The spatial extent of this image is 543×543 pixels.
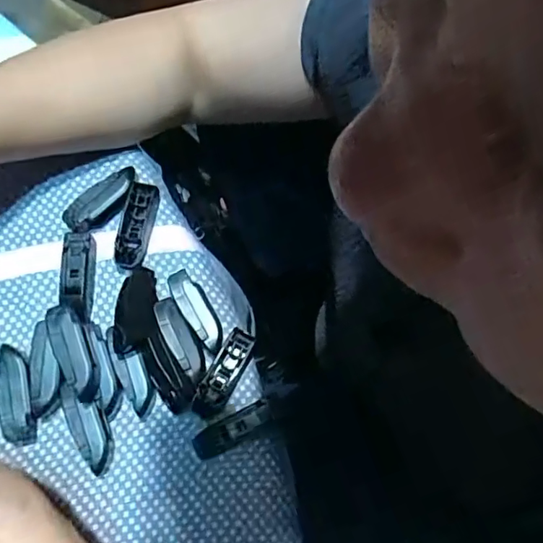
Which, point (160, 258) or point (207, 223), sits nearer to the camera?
point (160, 258)

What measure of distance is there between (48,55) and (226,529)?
0.297 metres

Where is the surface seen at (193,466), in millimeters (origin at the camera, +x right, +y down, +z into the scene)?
(-46, 114, 303)

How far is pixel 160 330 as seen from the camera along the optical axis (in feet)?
1.009

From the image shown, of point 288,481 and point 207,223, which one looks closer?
point 288,481

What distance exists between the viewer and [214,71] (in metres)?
0.361

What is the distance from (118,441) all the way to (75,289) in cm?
9.4

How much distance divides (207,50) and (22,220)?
16.9 centimetres

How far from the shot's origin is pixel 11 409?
0.970ft

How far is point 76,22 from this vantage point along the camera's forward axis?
112.3cm

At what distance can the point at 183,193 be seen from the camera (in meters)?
1.098

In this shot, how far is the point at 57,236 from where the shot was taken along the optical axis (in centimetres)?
33.8

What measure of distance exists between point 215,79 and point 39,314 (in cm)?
19.6

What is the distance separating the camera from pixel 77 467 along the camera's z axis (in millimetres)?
302

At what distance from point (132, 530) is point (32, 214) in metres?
0.205

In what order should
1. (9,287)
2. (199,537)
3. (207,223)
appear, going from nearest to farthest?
(199,537) → (9,287) → (207,223)

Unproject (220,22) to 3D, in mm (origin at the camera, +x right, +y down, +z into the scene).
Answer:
(-35, -170, 354)

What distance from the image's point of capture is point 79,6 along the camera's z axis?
1043 millimetres

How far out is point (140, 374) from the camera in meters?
0.304

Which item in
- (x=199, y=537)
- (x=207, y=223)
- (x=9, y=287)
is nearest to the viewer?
(x=199, y=537)

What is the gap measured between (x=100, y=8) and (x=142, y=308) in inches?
37.19

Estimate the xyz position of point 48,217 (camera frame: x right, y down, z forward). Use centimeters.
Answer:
(-14.6, -3.5, 34.1)

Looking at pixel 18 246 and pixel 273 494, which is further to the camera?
pixel 18 246
